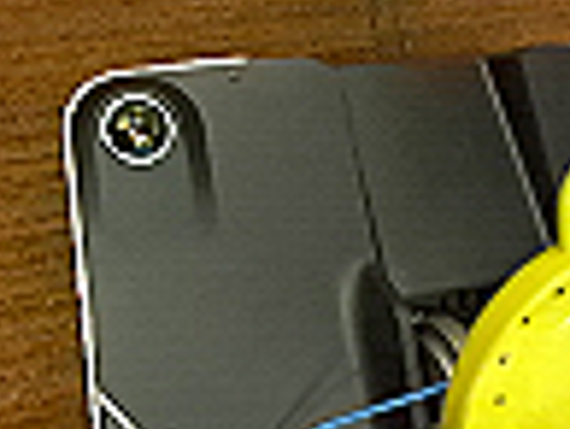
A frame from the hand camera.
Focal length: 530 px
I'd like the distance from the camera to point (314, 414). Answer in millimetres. 401
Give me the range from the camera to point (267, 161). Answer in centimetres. 44.8
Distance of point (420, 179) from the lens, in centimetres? 50.1
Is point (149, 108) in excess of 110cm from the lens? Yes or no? no
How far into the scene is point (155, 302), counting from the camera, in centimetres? 41.5
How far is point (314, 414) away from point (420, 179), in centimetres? 23.6
